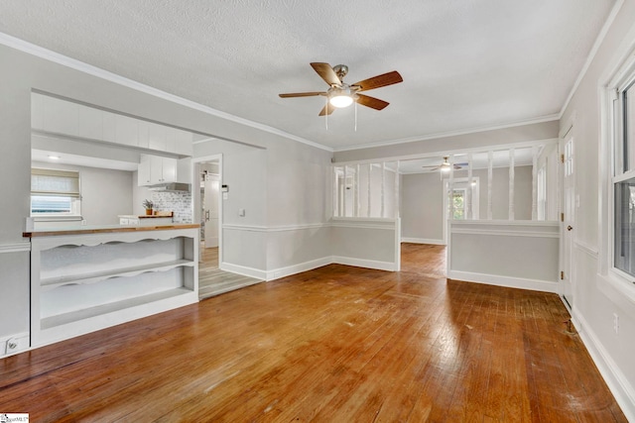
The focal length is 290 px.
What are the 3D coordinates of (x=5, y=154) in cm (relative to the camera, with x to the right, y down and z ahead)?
(-242, -45, 222)

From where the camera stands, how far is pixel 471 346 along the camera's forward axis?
8.08 feet

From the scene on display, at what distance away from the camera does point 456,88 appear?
3119 mm

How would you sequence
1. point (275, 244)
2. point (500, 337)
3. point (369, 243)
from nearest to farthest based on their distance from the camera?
point (500, 337)
point (275, 244)
point (369, 243)

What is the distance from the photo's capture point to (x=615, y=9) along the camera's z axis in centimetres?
183

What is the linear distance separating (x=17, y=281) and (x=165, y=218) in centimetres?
413

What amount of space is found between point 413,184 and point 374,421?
895 cm

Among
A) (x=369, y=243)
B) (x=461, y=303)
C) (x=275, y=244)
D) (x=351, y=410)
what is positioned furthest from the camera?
(x=369, y=243)

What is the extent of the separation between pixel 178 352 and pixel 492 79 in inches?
153

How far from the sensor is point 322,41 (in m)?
2.24

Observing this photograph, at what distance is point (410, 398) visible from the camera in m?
1.79

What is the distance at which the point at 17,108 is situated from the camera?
2.28 meters

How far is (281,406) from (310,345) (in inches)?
31.2

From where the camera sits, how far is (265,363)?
7.22ft

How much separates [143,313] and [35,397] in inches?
51.6

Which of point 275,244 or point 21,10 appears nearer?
point 21,10

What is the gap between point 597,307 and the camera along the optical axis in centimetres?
225

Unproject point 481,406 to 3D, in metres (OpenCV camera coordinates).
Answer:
(0.98, 1.17, 1.71)

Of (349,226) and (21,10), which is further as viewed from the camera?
(349,226)

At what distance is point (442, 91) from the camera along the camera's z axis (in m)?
3.20

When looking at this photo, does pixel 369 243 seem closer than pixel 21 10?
No

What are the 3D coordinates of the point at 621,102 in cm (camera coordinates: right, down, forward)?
(205, -74, 193)

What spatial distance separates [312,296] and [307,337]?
1.19 metres
